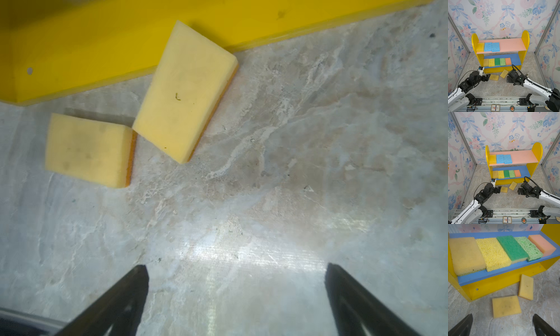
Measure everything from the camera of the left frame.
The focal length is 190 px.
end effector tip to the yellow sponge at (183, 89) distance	166 mm
